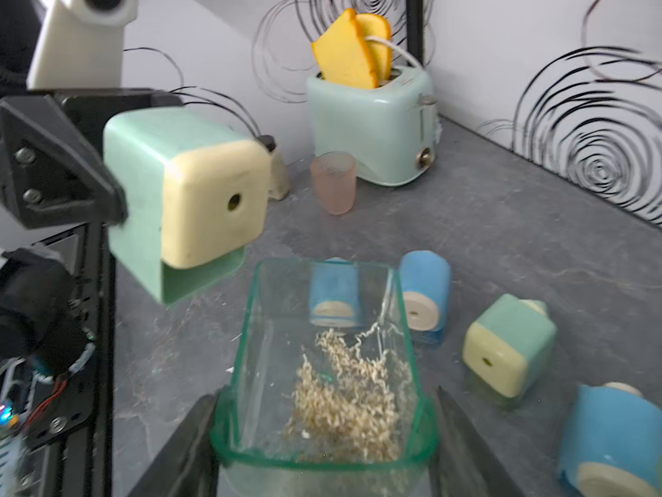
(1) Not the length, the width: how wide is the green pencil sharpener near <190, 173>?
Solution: That'd be about 6.4 cm.
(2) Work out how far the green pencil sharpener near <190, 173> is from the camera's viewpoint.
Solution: About 14.5 cm from the camera.
